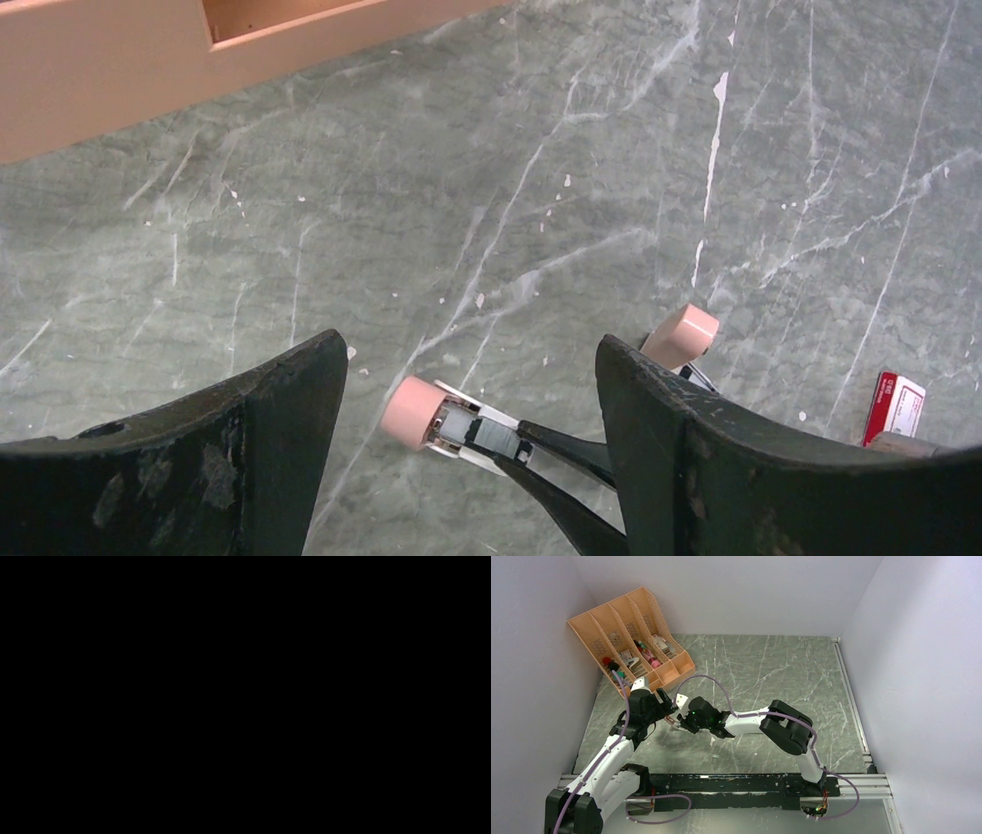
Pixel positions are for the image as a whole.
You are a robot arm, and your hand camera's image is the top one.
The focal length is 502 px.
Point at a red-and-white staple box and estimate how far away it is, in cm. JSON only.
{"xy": [894, 405], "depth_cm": 36.4}
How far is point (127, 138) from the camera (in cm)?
19.4
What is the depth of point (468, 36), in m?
0.252
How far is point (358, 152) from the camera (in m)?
0.229
